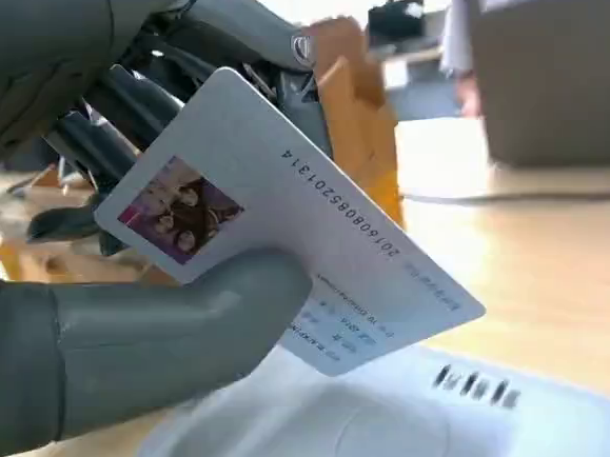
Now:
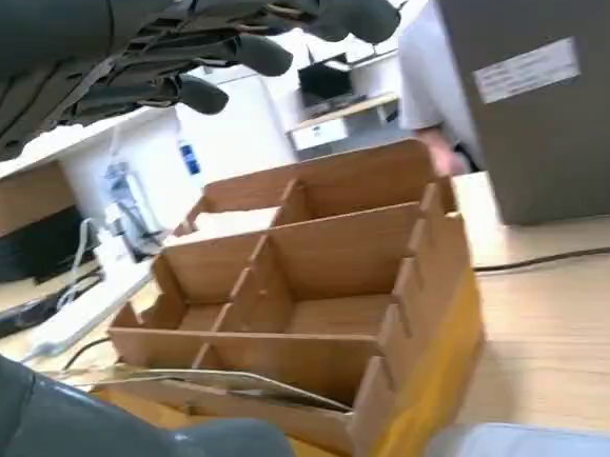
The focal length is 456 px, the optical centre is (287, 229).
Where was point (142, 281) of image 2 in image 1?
hidden
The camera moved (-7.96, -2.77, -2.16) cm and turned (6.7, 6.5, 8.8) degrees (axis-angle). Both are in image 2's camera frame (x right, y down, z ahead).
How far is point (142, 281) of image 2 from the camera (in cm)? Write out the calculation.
Same point in image 1: hidden, so can't triangulate
Depth: about 59.5 cm
